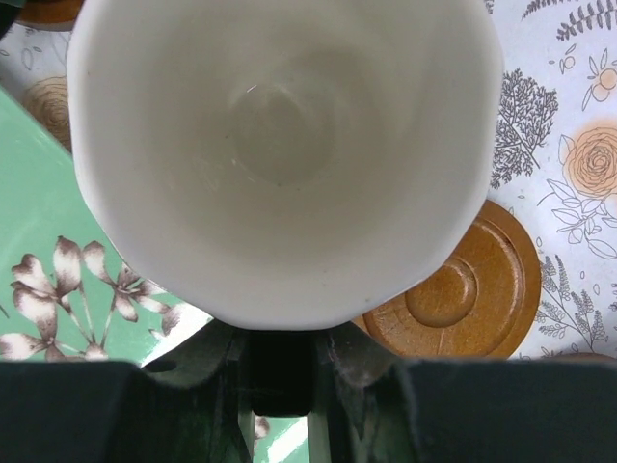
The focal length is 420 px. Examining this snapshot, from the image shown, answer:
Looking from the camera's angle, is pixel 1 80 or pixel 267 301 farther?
pixel 1 80

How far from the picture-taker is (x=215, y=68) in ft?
0.331

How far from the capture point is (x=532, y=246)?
0.755 feet

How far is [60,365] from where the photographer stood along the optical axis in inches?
1.27

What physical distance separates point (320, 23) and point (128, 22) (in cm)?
4.6

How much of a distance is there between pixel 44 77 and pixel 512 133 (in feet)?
0.801

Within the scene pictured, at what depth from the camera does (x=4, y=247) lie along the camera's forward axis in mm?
204

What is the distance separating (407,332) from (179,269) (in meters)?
0.173

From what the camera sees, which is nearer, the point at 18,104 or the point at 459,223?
the point at 459,223

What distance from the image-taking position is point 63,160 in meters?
0.197

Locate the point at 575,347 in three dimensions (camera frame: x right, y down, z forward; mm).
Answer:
(159, 69, 255)

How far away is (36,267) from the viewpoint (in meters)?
0.207

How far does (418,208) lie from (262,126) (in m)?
0.050

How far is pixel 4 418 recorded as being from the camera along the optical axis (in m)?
0.029

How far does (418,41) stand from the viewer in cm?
9.0

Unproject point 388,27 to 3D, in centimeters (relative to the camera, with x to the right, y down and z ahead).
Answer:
(1.8, -4.6, 9.5)
